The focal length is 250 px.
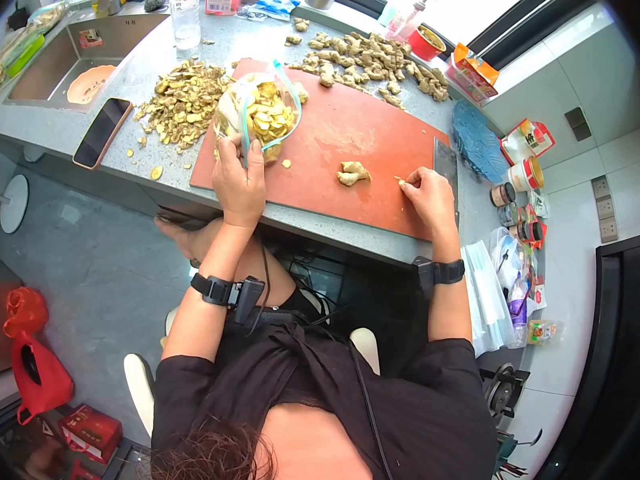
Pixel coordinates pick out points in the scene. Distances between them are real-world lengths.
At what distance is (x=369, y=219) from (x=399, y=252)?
0.090m

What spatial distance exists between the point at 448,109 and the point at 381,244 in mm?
522

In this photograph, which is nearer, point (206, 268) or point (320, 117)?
point (206, 268)

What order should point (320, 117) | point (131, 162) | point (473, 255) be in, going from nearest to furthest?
point (131, 162) < point (320, 117) < point (473, 255)

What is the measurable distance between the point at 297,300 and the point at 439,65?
2.727ft

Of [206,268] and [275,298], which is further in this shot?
[275,298]

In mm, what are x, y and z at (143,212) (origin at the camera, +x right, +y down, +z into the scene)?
(-843, -129, 945)

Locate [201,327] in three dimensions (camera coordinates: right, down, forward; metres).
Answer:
(-0.154, 0.116, 0.281)

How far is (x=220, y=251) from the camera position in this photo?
0.309 m

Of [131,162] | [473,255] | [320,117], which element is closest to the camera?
[131,162]

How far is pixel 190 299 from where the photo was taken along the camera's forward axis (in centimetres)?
29.1

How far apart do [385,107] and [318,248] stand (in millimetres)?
705

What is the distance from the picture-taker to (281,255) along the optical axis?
3.668 feet

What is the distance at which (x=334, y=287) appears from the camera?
118.1 centimetres

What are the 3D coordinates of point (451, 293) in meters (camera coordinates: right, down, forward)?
(0.212, 0.086, 0.350)

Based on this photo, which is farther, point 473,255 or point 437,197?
point 473,255

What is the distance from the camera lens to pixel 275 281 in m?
0.532

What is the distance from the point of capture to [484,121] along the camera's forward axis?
0.616 metres

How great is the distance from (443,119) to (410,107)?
12.1cm

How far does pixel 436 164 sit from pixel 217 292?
20.10 inches

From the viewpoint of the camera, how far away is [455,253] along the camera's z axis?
35.0 centimetres

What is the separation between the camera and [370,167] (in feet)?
1.435

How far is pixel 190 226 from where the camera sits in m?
0.881
